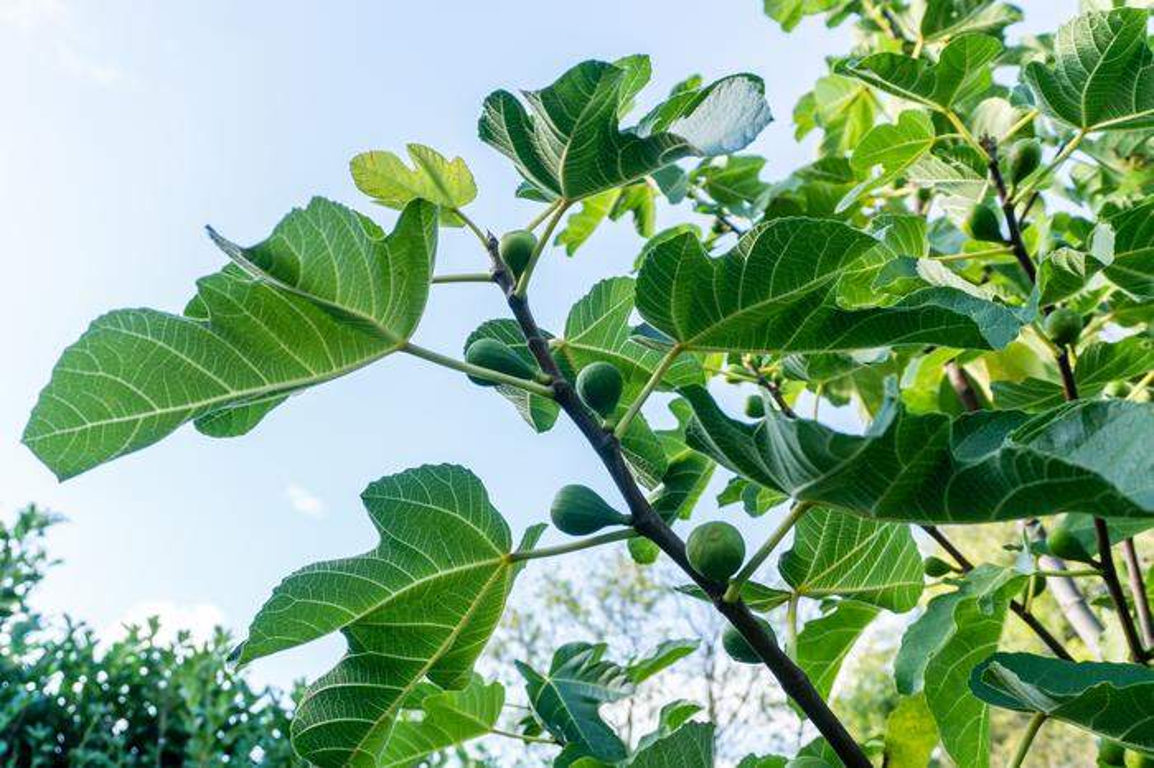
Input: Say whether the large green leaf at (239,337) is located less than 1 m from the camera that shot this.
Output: yes
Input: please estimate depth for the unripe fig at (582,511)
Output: Depth: 0.631 m.
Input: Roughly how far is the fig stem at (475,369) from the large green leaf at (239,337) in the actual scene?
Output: Roughly 0.114 m.
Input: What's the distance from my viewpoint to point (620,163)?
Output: It's 0.670 m away.
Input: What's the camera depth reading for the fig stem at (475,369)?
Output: I'd estimate 0.642 m.
